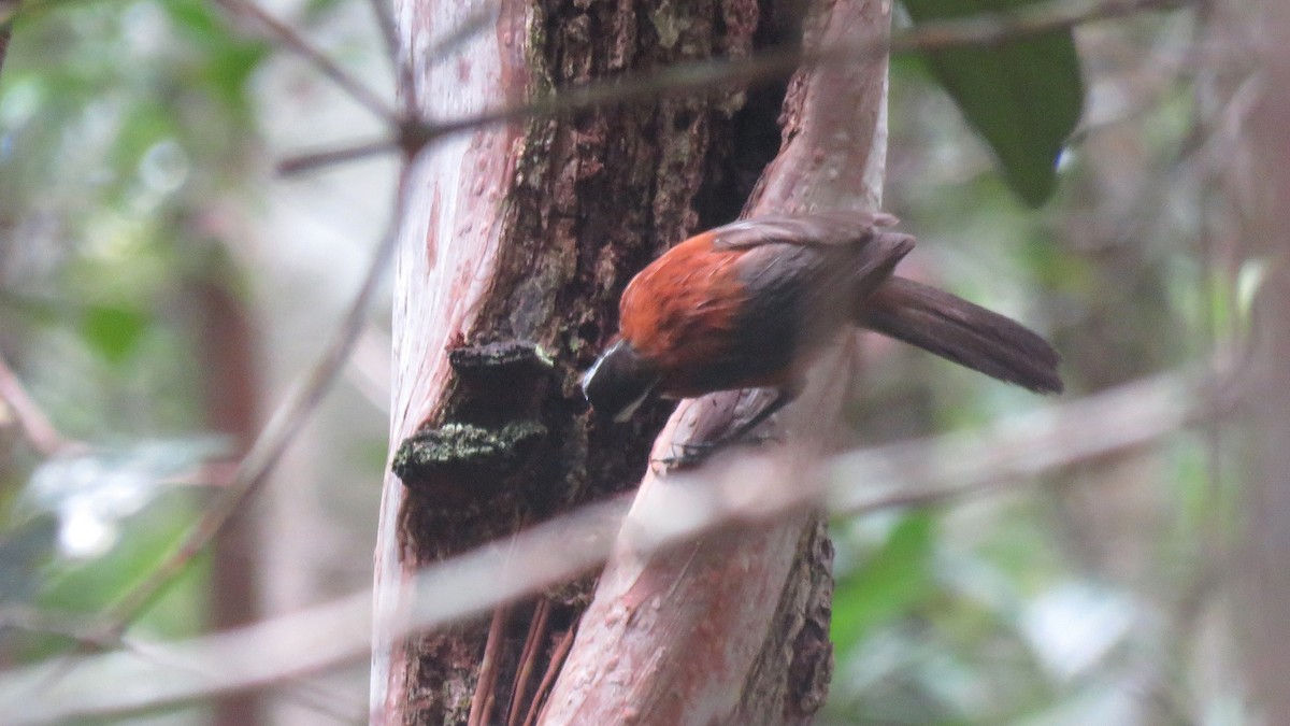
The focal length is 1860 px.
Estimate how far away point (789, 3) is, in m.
0.71
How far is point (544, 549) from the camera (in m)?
0.66
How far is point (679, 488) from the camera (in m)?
0.65
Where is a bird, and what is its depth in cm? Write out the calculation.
Position in the image: (789, 313)
Endpoints: (619, 325), (1045, 340)
Size in pixels = sqrt((1045 - 619)^2 + (340 - 325)^2) = 426 px
Physical size: about 17.0 cm
Depth = focal length * physical size / size in pixels = 1860 * 17.0 / 426 = 74.2 cm
